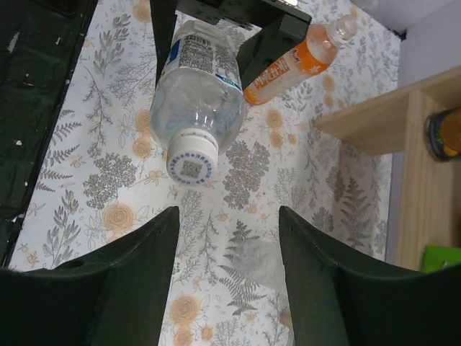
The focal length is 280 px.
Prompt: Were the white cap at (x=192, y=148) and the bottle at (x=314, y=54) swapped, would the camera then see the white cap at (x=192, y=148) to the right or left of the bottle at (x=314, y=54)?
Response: Right

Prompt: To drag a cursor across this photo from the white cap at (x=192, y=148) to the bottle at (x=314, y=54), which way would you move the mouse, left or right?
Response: Right

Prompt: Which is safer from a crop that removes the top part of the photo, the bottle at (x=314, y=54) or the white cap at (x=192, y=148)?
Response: The white cap

